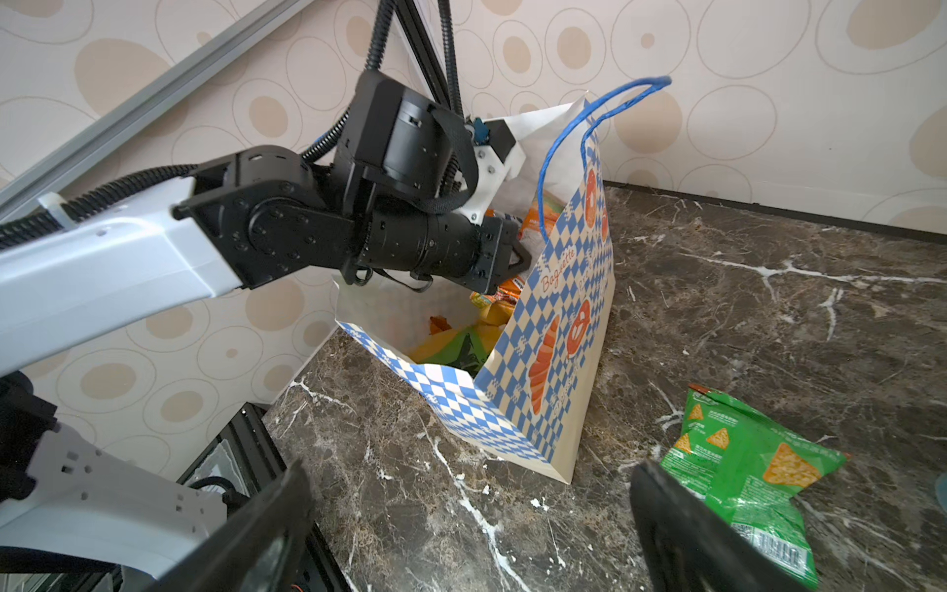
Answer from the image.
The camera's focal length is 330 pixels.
- What's the z-distance of the green packet at (738, 459) from the camera in cm? Number only.
= 29.9
- quick check: the green packet at (738, 459) left or right of the tool tip
= right
